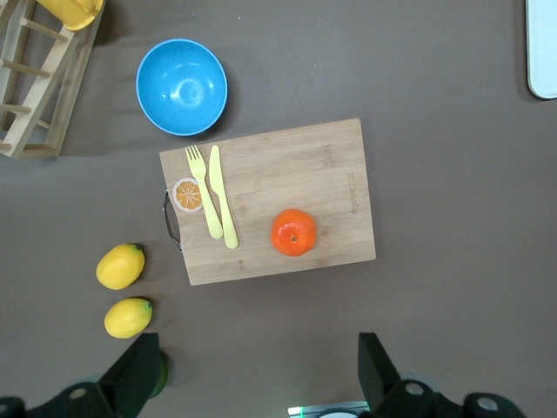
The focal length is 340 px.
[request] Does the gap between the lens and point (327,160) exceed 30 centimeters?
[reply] Yes.
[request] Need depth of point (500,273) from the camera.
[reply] 58.2 centimeters.
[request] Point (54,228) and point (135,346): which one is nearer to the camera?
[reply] Point (135,346).
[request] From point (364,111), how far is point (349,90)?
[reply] 4.1 centimeters.
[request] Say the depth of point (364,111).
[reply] 53.4 centimeters.
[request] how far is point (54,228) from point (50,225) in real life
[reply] 0.7 centimeters.
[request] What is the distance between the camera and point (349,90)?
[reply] 52.7 centimeters.
